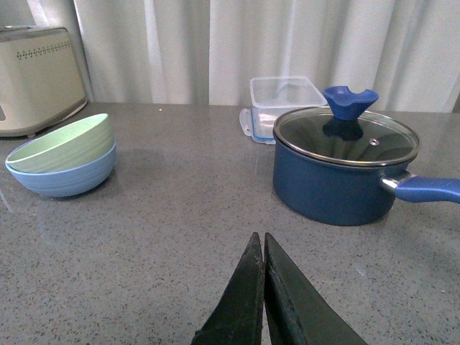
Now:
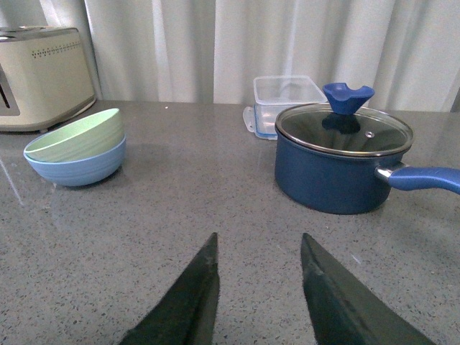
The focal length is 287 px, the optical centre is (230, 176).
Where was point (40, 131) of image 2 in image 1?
[28, 136]
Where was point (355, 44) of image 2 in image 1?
[354, 44]
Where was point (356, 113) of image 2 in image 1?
[358, 118]
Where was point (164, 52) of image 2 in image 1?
[158, 53]
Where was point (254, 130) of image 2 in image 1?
[251, 134]
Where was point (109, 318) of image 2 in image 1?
out of view
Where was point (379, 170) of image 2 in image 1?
[384, 180]
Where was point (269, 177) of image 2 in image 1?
[267, 184]
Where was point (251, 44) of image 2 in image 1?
[247, 44]
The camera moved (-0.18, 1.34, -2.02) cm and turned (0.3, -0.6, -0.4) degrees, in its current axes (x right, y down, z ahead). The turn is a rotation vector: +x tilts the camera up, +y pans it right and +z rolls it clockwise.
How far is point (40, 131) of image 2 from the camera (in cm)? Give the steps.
Same point in image 1: (28, 136)
Lens distortion: small
Corrected for the turn = (28, 136) rotated by (-0.3, 0.6, 0.4) degrees = (33, 136)
Parallax in x = 33 - 40 = -7 px, too small to triangulate
Estimated depth: about 57.7 cm
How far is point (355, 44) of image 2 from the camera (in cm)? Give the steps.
Same point in image 1: (354, 44)
Lens distortion: small
Corrected for the turn = (354, 44) rotated by (-0.3, 0.6, 0.4) degrees = (358, 46)
Parallax in x = 358 - 355 = 3 px, too small to triangulate
Estimated depth: about 63.2 cm
